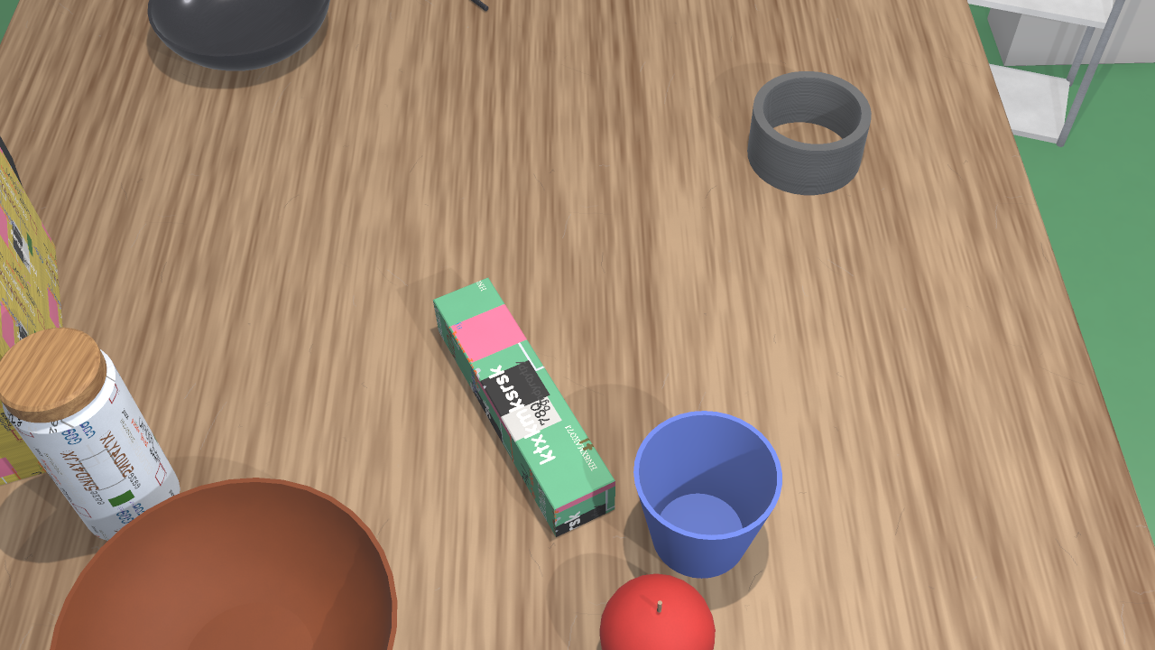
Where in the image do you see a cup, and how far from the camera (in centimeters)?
[706, 489], 76.0 centimeters

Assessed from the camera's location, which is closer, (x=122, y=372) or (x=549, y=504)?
(x=549, y=504)

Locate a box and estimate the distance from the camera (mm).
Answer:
[525, 408], 765 mm

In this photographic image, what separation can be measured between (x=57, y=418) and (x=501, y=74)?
513 millimetres

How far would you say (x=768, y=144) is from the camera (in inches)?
35.77

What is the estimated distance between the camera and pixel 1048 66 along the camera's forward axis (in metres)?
2.11

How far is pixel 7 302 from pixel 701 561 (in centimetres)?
45.6

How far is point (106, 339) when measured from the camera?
85.3cm

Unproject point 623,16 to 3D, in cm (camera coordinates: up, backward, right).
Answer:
(27.8, -106.7, 4.2)

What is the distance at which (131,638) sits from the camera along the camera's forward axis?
696mm

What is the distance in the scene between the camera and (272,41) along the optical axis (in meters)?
1.05

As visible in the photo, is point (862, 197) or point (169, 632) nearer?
point (169, 632)

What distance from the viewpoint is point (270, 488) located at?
71.6cm

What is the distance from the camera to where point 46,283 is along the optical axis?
0.85 metres

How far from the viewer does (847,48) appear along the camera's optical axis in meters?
1.03

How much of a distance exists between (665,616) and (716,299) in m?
0.28

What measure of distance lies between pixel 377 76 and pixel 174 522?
0.46m

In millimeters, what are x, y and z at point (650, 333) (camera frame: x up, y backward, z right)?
(-6, -848, 52)

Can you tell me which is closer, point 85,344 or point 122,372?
point 85,344
